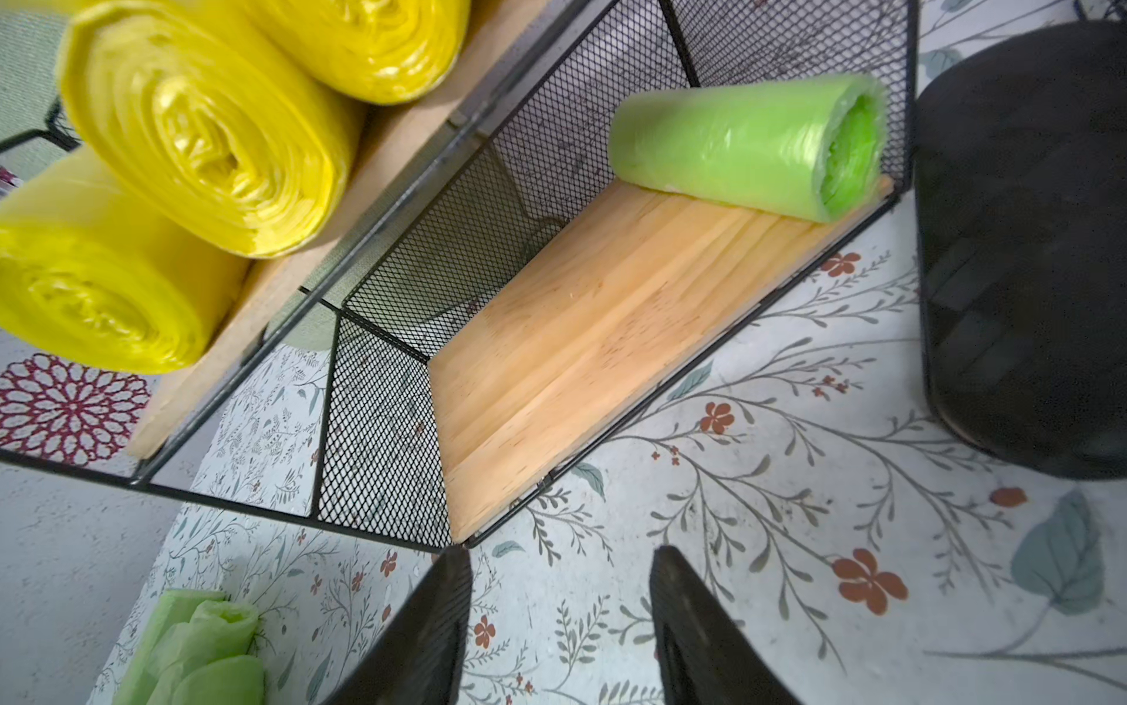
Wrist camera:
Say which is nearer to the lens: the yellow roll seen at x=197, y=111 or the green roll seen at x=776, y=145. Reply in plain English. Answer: The yellow roll is nearer.
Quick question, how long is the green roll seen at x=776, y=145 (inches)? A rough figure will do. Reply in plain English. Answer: My estimate is 6 in.
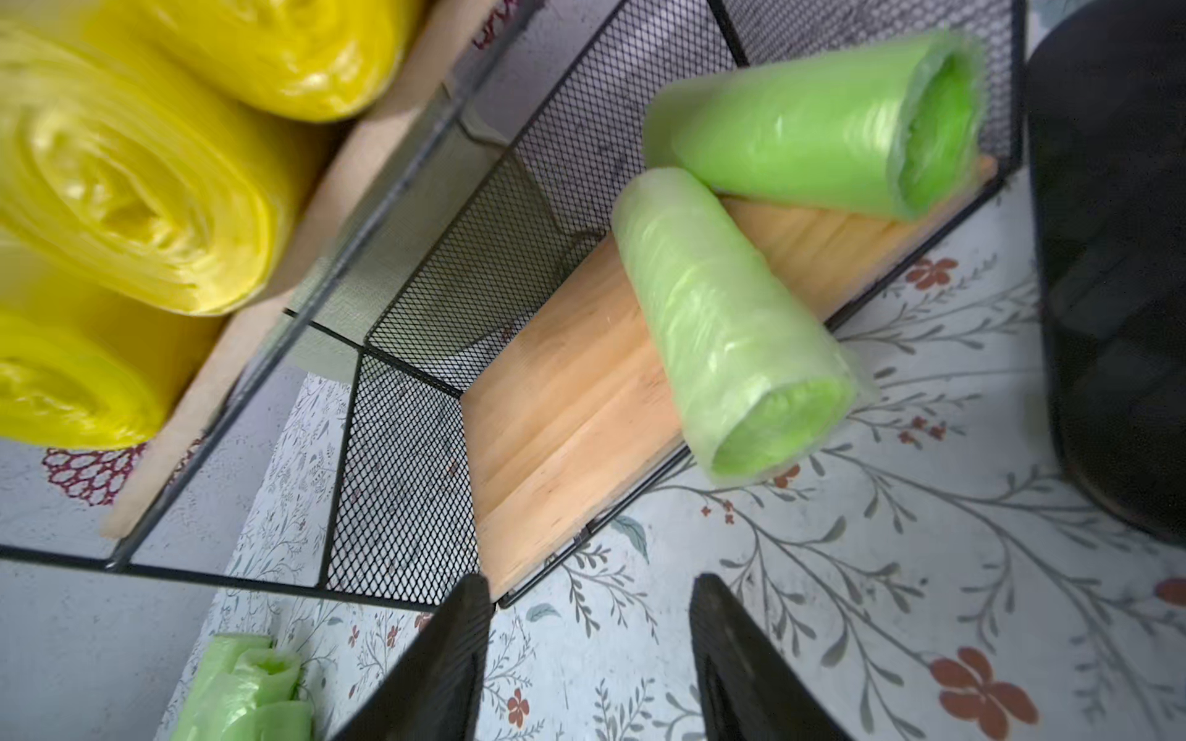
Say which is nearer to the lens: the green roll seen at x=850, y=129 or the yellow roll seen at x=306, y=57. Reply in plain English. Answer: The yellow roll is nearer.
